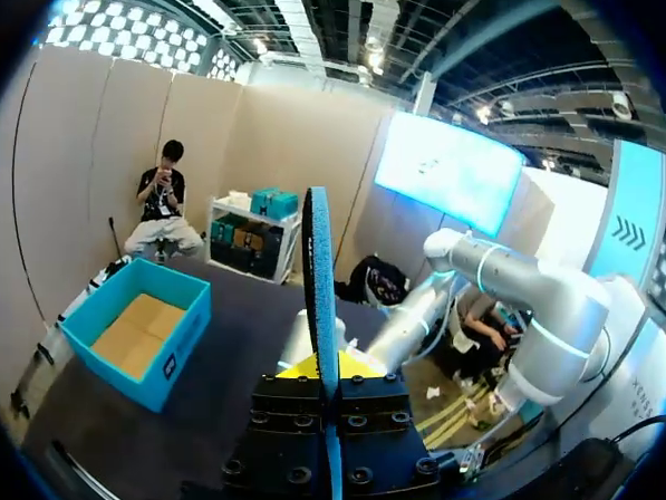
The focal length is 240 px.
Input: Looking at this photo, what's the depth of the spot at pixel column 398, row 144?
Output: Roughly 163.5cm.
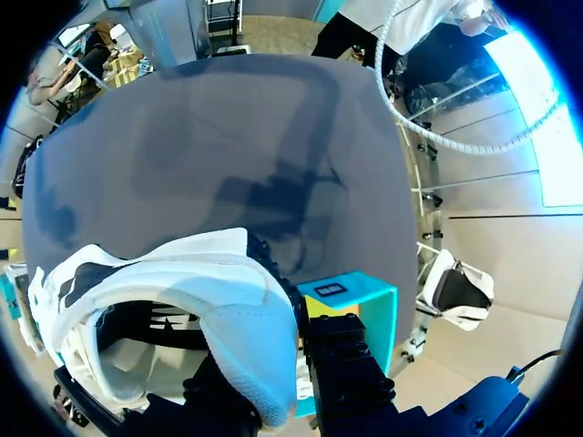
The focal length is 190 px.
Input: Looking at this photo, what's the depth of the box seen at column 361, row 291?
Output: Roughly 31.8cm.
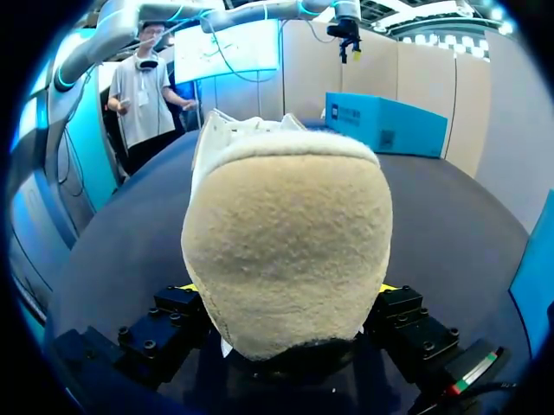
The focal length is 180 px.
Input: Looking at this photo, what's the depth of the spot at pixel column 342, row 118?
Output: Roughly 51.3cm.
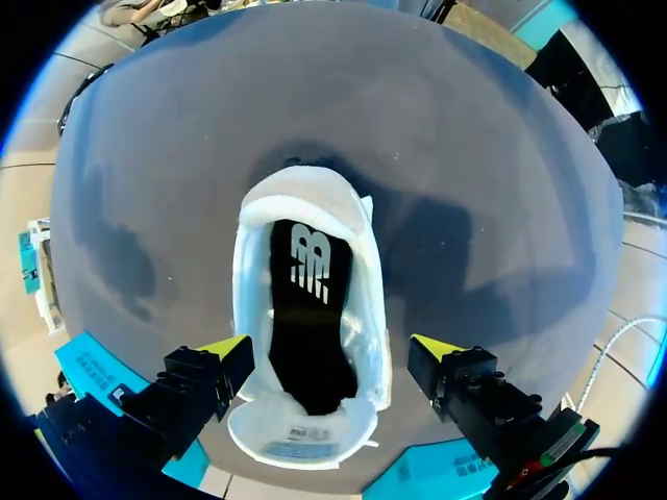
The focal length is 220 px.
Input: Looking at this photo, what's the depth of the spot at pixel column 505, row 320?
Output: Roughly 20.8cm.
